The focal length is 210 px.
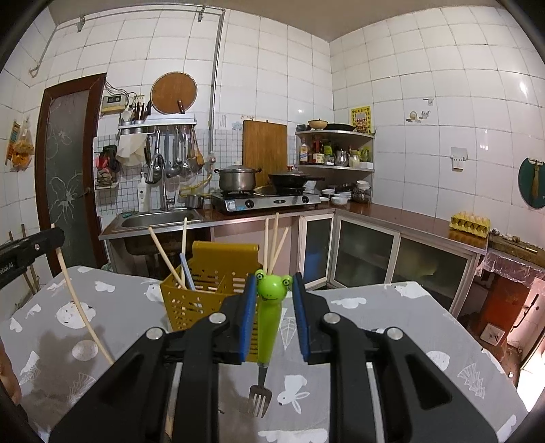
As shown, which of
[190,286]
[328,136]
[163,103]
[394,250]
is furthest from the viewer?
[328,136]

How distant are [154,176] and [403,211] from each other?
1899 mm

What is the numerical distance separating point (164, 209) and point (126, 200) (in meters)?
0.33

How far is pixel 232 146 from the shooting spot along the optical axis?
63.39 inches

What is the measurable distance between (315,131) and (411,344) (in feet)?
6.30

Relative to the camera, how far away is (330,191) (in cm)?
196.9

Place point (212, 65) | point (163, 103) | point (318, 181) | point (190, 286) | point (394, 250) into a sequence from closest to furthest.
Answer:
point (190, 286) < point (394, 250) < point (163, 103) < point (212, 65) < point (318, 181)

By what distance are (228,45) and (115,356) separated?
2.12m

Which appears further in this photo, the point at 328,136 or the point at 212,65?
the point at 328,136

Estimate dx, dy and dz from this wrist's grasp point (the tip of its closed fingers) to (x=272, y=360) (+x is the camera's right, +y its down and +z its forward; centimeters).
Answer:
(-0.2, 17.5, 14.6)

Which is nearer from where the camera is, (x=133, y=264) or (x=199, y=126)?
(x=133, y=264)

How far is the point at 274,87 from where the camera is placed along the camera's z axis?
1.66m

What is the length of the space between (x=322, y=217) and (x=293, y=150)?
0.80 meters

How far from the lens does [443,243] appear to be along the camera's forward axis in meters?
0.82

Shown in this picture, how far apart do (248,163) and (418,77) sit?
171.6cm

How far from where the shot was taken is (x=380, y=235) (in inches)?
47.47

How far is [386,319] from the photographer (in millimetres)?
346

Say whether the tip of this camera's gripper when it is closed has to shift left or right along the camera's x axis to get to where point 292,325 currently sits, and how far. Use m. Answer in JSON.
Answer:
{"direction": "right", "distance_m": 0.035}

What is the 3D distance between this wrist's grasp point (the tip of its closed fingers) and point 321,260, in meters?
1.53

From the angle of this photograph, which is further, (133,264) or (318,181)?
(318,181)

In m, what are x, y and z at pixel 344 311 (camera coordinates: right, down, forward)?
(0.146, 0.178, 0.383)

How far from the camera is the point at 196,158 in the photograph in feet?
4.68

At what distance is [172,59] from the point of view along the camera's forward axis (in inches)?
45.23

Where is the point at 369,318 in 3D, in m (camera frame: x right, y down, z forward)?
(0.193, 0.190, 0.357)

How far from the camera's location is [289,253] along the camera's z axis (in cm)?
147.7

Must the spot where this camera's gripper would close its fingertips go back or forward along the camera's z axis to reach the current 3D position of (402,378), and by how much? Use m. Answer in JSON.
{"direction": "back", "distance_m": 0.090}

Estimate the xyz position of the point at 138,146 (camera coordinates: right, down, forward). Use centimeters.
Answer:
(-90.0, -51.3, 112.1)
